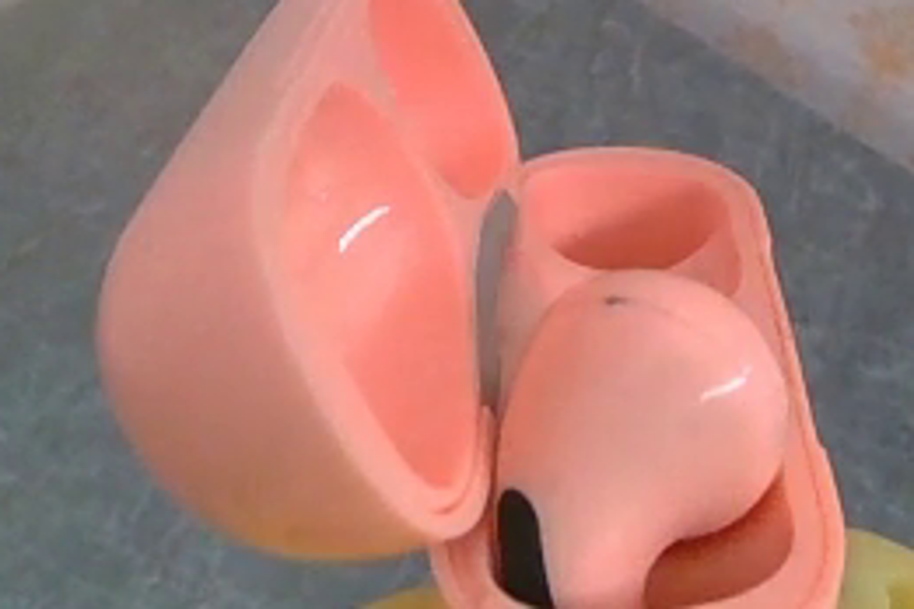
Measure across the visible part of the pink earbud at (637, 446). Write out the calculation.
Actual size ~ 1.4 cm
Edge pixels: (498, 425), (778, 468)
Size in the image = sqrt((778 - 498)**2 + (468 - 425)**2) = 283 px
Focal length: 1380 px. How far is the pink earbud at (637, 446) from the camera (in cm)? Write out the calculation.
Distance from the camera = focal length * actual size / size in the image = 1380 * 1.4 / 283 = 6.8 cm
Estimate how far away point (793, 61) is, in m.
0.842
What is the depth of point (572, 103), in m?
0.738
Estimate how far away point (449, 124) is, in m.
0.102
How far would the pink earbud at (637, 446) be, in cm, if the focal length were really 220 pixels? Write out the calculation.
Distance from the camera = focal length * actual size / size in the image = 220 * 1.4 / 283 = 1.1 cm
